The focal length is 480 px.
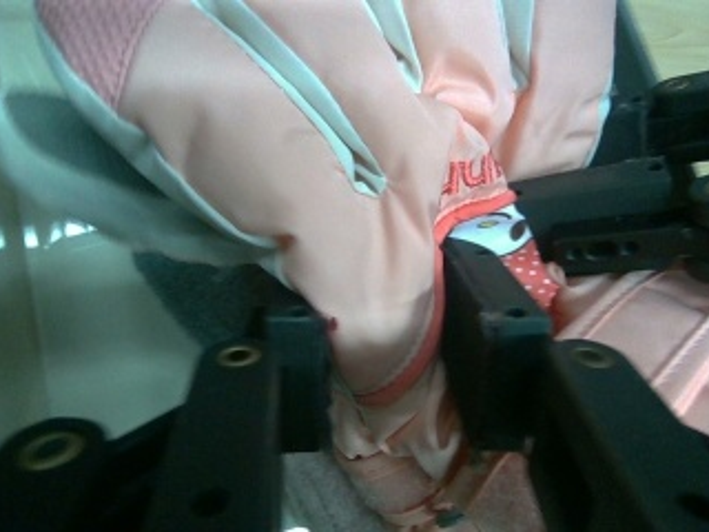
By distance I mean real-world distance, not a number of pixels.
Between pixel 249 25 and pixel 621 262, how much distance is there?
0.258 feet

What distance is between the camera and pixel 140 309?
15.2 cm

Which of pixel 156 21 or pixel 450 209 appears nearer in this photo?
pixel 156 21

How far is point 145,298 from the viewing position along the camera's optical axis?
154 millimetres

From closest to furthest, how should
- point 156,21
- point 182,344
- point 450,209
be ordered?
point 156,21 → point 450,209 → point 182,344

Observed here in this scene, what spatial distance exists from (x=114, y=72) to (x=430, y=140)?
47 millimetres

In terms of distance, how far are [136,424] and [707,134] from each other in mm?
172

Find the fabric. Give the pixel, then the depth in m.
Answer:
[360,222], 0.076 m

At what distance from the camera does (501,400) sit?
0.072 m

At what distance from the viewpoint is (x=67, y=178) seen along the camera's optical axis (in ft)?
0.246

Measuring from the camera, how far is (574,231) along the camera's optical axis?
0.093m

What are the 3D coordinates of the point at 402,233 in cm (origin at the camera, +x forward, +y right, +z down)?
(7.8, 0.8, -0.5)

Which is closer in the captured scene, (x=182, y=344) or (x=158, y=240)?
(x=158, y=240)

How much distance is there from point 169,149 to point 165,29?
0.053 feet

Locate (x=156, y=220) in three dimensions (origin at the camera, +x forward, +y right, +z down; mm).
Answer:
(81, -34, -8)

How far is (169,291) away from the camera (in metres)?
0.155

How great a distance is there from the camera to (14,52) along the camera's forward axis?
156 millimetres

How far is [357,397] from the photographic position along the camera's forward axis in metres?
0.089
